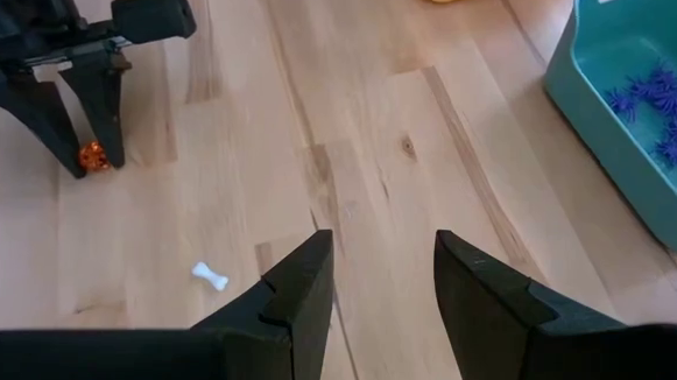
The sideways correction needed to align the end effector with the white bone is 114 millimeters to the left.
Viewed through the wrist-mounted camera, the white bone is displaced vertically from the gripper's boresight by 84 millimeters down.
Along the tool axis, the white bone sits beyond the tool tip by 120 millimeters.
